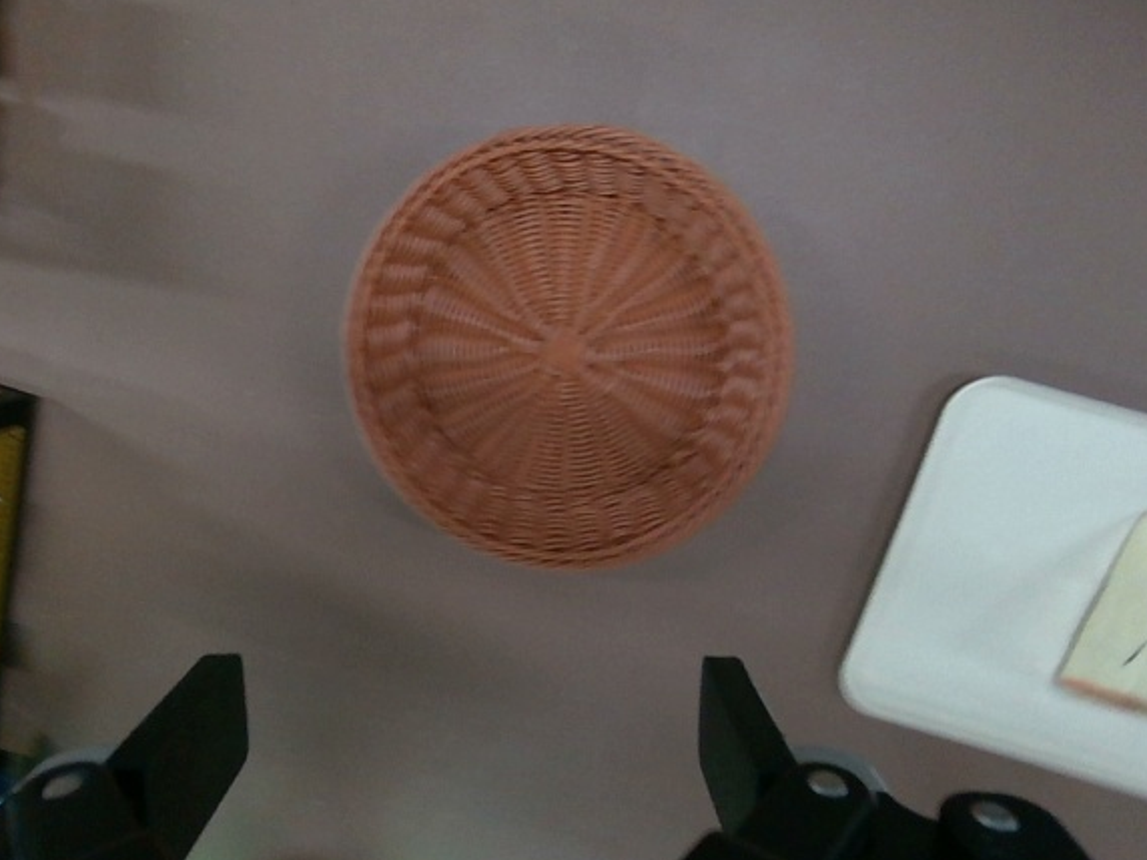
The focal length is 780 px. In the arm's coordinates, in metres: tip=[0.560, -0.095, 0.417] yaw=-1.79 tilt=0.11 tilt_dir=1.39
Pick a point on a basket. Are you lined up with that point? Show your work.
Basket: pixel (566, 347)
Spot straight below the gripper: (579, 397)
Error right in the picture ≈ -0.009 m
Error up in the picture ≈ 0.035 m
Picture right, in the arm's axes = (cos(yaw), sin(yaw)) = (cos(-1.79), sin(-1.79)) = (-0.217, -0.976)
Picture up, in the arm's axes = (-sin(yaw), cos(yaw)) = (0.976, -0.217)
Move = error right * picture right + error up * picture up = -0.009 * (-0.217, -0.976) + 0.035 * (0.976, -0.217) = (0.036, 0.001) m
Goal = tip + move = (0.560, -0.095) + (0.036, 0.001) = (0.596, -0.094) m
Distance to move = sqrt(0.036^2 + 0.001^2) = 0.036 m
Lined up (within 0.02 m)? 0.036 >= 0.02, so no
